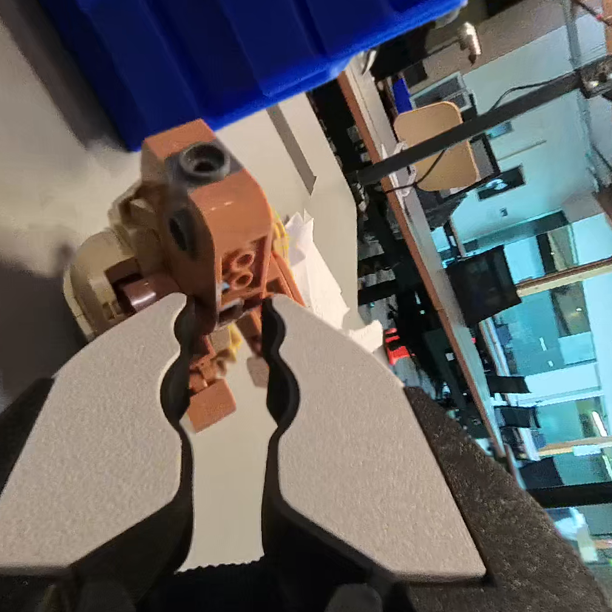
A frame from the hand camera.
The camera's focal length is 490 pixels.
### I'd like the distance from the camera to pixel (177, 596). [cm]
17.3

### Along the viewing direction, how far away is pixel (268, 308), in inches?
4.7

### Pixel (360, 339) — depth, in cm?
43.1

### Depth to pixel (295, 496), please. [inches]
2.8

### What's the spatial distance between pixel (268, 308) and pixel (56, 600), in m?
0.077

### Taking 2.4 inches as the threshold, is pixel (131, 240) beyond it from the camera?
Yes.

